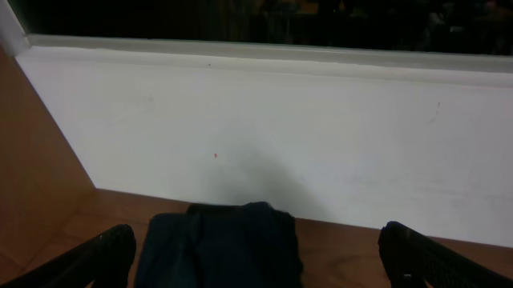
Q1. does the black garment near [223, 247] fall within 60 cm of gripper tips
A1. Yes.

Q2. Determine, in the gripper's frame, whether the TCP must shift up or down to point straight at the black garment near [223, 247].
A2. Down.

